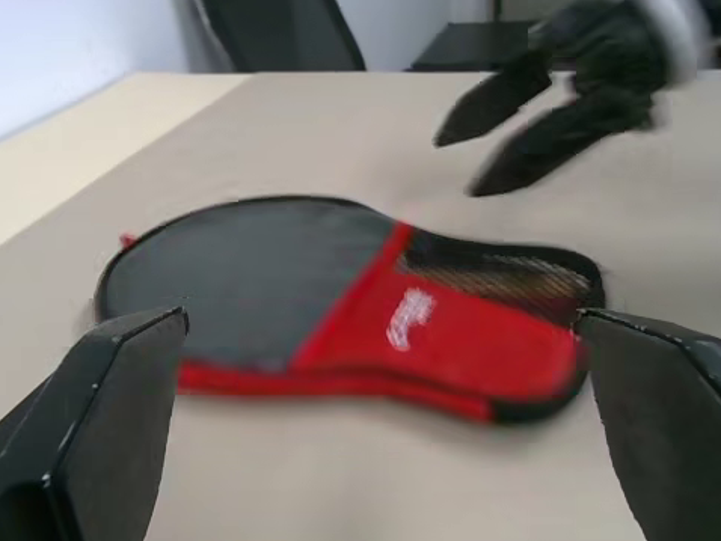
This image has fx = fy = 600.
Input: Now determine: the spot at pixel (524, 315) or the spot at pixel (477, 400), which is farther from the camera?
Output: spot at pixel (524, 315)
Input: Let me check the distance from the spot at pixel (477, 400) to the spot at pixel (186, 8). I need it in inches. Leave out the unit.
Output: 37.4
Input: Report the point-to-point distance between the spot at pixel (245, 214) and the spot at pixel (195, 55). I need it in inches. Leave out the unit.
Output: 27.4
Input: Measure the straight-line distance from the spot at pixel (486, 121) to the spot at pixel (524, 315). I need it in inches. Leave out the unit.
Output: 4.8
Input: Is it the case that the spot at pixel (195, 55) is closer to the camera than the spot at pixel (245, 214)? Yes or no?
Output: No.
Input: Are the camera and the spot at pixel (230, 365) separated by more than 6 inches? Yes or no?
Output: Yes.
